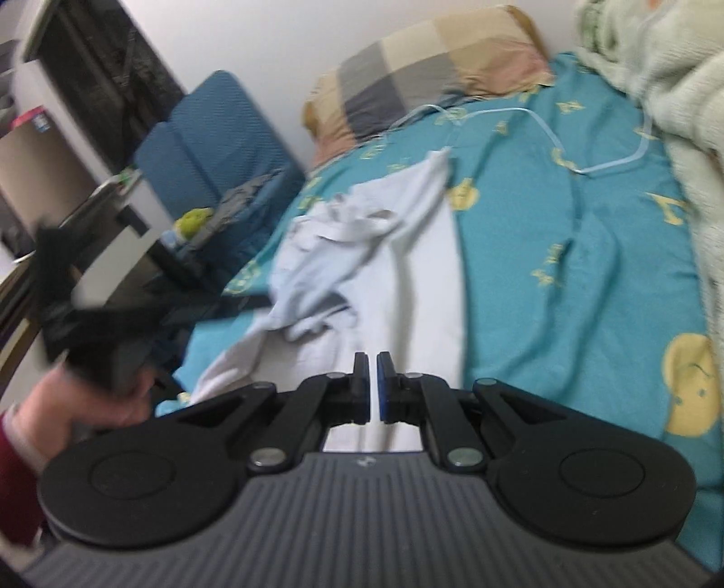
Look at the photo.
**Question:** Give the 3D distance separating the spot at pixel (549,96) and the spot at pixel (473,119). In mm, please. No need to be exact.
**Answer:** Approx. 167mm.

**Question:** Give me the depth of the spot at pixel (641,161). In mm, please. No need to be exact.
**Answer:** Approx. 266mm.

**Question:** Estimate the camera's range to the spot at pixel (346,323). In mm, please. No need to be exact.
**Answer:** Approx. 323mm.

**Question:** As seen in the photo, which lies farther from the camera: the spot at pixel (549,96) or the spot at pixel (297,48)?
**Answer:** The spot at pixel (297,48).

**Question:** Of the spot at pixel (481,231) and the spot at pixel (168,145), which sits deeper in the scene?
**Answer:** The spot at pixel (168,145).

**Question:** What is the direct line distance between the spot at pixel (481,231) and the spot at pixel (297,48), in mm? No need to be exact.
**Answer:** Approx. 1089mm.

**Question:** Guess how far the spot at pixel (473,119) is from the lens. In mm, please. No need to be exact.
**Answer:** Approx. 596mm.

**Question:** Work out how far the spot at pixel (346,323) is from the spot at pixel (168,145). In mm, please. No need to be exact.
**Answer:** Approx. 1375mm.

